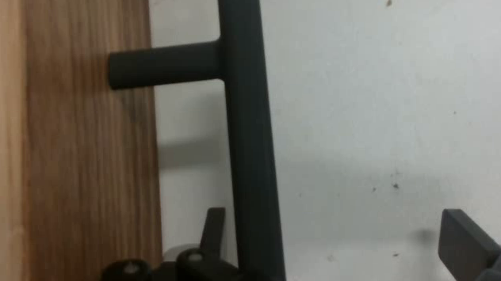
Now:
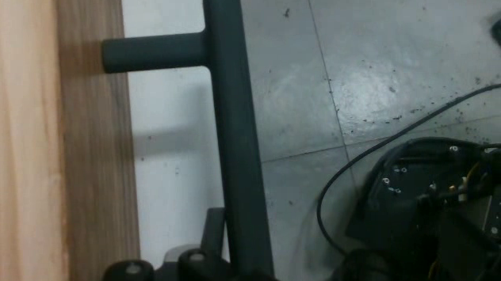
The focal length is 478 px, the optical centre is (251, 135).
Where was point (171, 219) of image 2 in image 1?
out of view
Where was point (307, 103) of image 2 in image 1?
out of view
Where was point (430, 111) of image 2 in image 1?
out of view
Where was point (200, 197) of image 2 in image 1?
out of view
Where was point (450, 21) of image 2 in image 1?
out of view
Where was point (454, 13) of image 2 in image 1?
out of view
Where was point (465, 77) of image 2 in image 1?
out of view
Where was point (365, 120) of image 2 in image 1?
out of view
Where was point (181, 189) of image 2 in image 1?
out of view
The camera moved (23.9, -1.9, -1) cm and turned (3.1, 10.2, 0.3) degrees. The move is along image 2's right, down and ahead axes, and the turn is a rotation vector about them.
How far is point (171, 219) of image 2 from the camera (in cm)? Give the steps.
Same point in image 1: out of view, so can't triangulate
Depth by eye ≈ 24.6 cm
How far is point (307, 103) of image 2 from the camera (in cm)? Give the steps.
Same point in image 1: out of view, so can't triangulate
Depth by eye ≈ 85.0 cm
